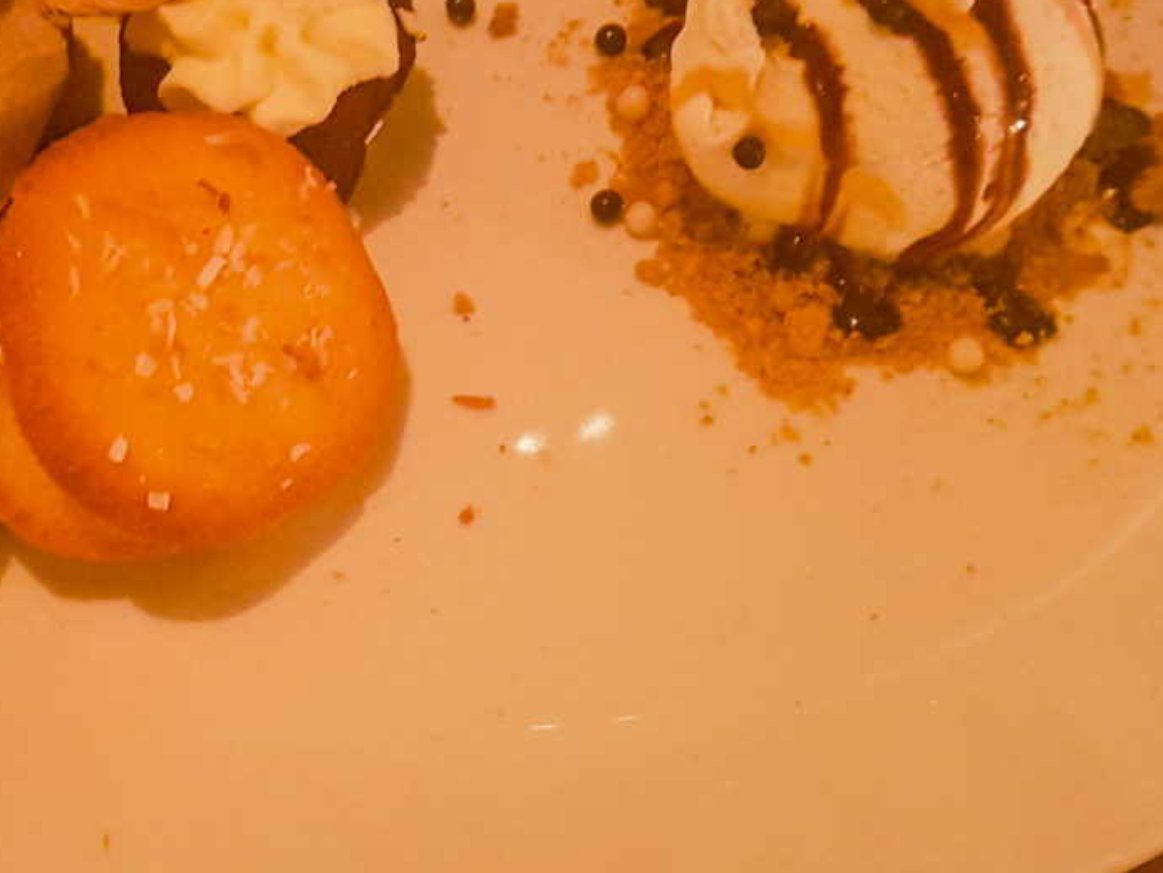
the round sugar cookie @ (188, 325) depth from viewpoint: 23.9 cm.
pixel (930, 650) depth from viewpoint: 24.2 cm.
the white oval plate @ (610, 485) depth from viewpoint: 25.9 cm.
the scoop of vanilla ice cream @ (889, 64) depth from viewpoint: 27.5 cm.
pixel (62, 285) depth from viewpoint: 23.5 cm.
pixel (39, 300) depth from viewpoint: 23.5 cm.
